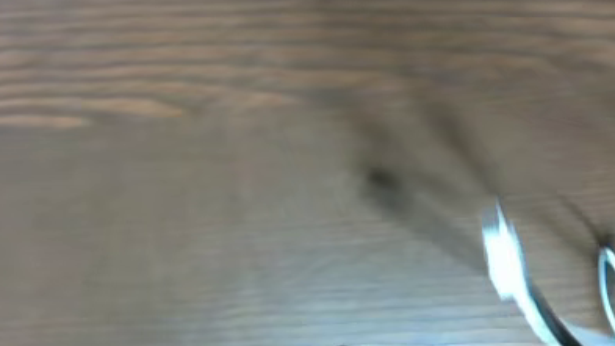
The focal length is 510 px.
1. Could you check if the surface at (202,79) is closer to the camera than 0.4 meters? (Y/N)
Y.
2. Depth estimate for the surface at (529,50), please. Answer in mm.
About 319 millimeters.
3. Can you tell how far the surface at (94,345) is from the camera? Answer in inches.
13.3 inches, roughly.
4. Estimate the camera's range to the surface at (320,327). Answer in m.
That's 0.320 meters.
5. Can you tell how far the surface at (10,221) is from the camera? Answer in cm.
The camera is 35.5 centimeters from the surface at (10,221).
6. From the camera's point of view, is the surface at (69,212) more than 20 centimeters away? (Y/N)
Y.
